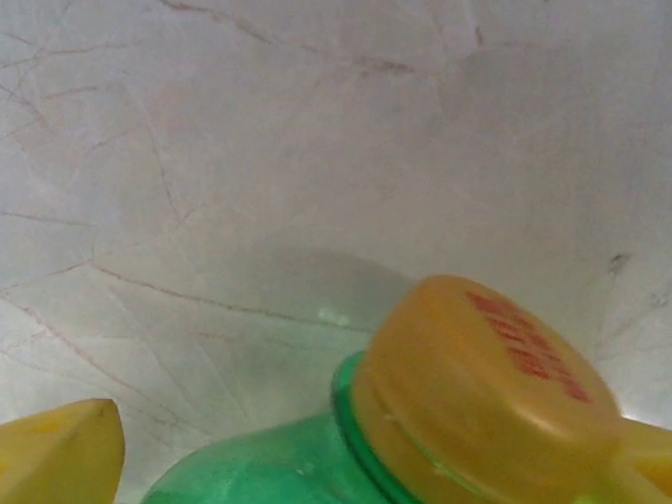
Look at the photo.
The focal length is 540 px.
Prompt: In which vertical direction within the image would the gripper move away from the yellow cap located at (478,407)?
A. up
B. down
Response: B.

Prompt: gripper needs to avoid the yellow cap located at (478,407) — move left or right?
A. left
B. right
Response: A.

